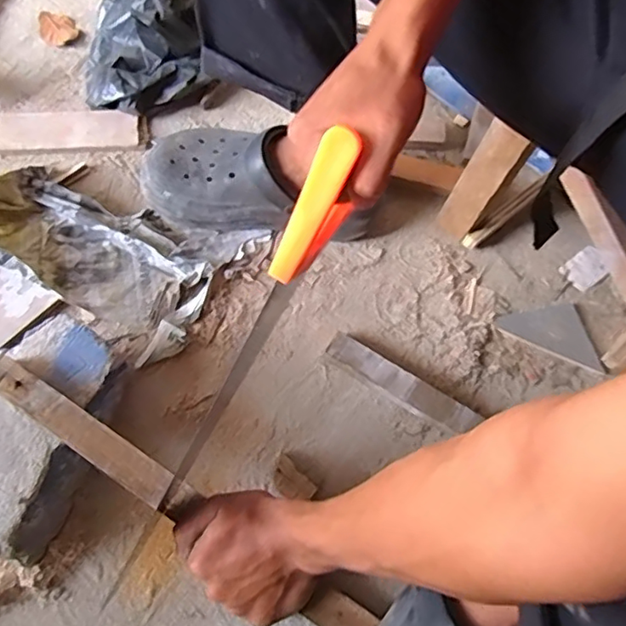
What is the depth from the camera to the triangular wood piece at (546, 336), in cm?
63.1
